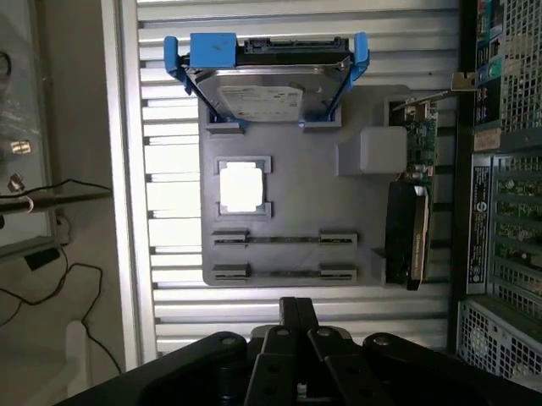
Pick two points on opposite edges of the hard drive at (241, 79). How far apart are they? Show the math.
Real size ≈ 11.2 cm
Endpoints: (179, 79), (356, 79)
Size in pixels = 356 − 179 = 177 px
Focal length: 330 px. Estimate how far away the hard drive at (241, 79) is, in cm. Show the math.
Distance from the camera = focal length × real size ÷ size in pixels = 330 × 11.2 ÷ 177 = 20.9 cm
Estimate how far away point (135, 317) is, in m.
0.376
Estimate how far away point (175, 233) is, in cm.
36.4
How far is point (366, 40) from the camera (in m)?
0.179
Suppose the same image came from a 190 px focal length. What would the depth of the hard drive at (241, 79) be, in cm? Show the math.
Distance from the camera = focal length × real size ÷ size in pixels = 190 × 11.2 ÷ 177 = 12.0 cm
